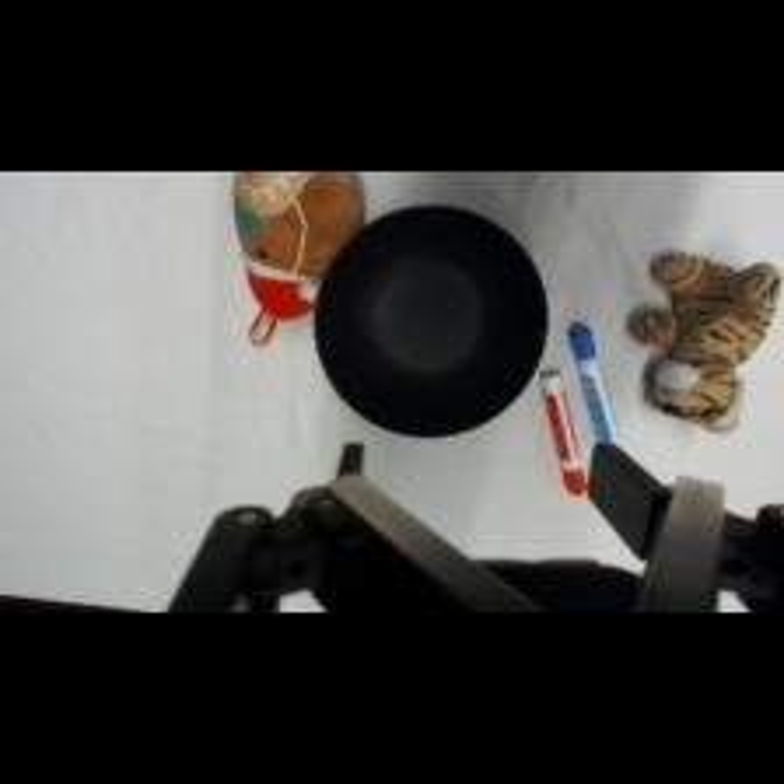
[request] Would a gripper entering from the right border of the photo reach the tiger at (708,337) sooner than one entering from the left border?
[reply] yes
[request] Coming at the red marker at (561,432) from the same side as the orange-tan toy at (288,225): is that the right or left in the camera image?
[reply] left
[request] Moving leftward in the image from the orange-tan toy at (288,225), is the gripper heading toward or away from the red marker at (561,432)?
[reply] away from
